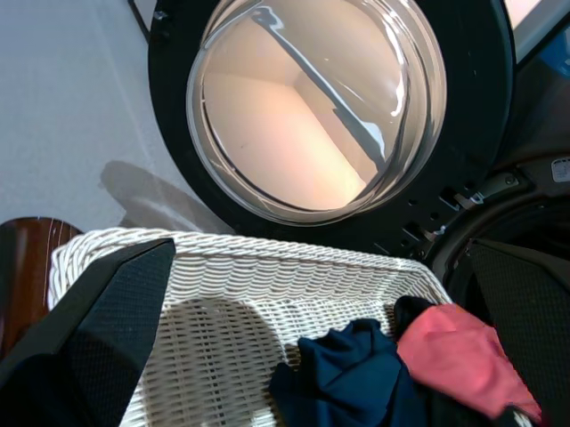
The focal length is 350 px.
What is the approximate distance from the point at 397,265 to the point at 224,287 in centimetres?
24.6

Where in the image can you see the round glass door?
(312, 107)

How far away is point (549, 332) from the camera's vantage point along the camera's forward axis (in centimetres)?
7.4

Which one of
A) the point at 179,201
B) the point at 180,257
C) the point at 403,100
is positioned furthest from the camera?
the point at 179,201

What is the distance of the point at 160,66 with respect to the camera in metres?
0.451

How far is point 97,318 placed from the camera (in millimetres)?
70

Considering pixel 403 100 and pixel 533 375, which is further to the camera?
pixel 403 100

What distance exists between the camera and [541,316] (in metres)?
0.076

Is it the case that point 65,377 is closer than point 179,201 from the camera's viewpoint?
Yes

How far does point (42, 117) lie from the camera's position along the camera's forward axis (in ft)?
2.454

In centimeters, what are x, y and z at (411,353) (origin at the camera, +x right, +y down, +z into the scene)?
(13.7, 14.8, 37.8)

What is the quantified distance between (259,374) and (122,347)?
242 millimetres

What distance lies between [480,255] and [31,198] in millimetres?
733

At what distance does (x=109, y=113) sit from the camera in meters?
0.860

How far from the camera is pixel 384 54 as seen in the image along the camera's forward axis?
342mm

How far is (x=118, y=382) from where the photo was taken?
0.247 ft

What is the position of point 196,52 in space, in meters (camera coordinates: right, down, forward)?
(-0.107, -0.198, 0.423)

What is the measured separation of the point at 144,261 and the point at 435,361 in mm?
372
